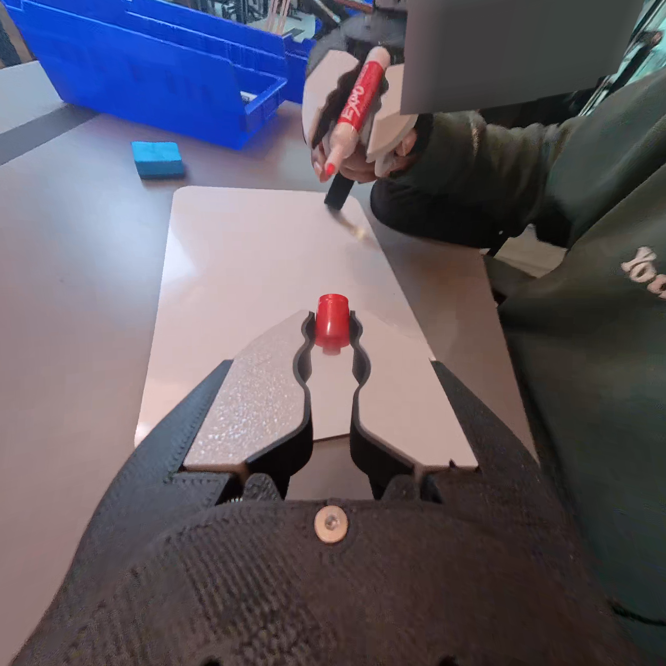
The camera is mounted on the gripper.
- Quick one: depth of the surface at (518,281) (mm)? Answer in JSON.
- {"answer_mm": 469}
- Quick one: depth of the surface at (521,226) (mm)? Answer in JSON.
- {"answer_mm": 380}
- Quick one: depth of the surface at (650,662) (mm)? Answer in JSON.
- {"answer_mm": 143}
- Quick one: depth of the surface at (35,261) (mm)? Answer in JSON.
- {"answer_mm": 239}
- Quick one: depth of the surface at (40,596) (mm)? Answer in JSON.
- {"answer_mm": 130}
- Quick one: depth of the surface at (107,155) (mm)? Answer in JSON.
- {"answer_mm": 350}
